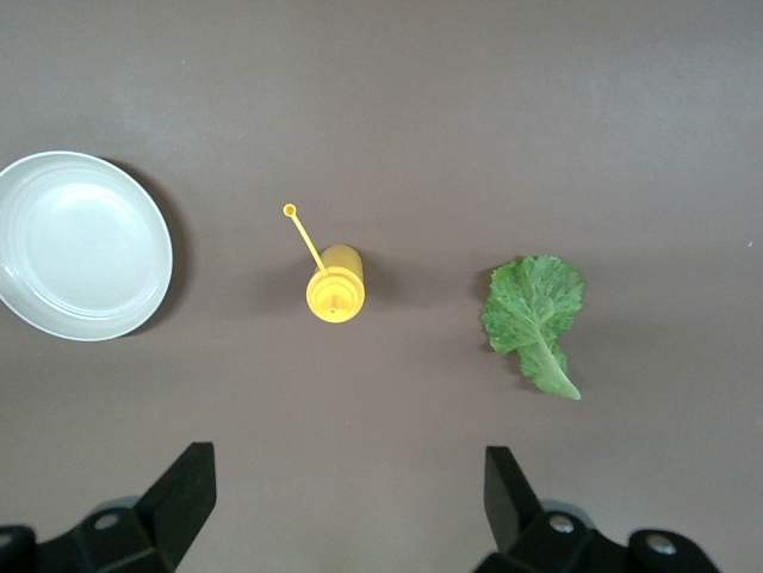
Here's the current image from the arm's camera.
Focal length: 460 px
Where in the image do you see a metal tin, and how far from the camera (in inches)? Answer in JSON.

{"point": null, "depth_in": null}

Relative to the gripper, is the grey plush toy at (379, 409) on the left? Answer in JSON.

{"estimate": null}

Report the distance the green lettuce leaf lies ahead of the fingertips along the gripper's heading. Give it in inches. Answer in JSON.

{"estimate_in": 13.6}

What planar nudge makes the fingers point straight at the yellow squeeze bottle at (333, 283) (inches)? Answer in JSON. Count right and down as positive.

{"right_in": -1.1, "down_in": -1.6}

